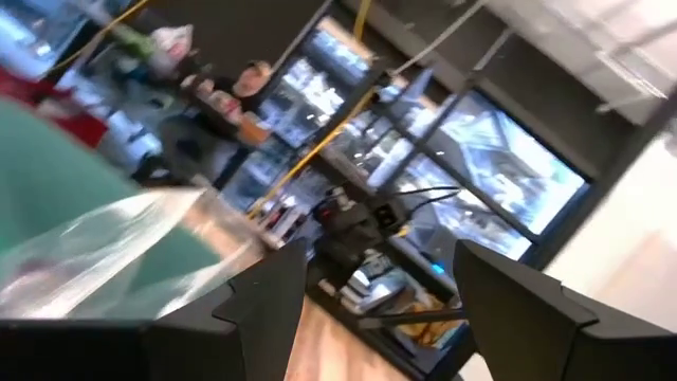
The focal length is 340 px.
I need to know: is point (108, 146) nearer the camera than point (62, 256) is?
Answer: no
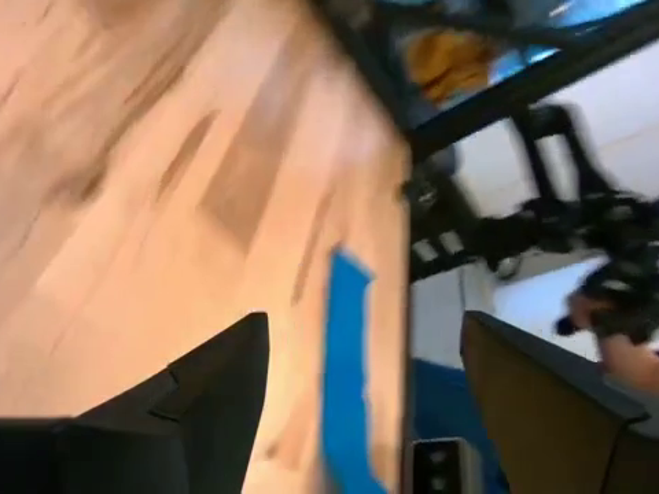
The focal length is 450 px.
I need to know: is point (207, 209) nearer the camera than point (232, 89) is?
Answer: yes
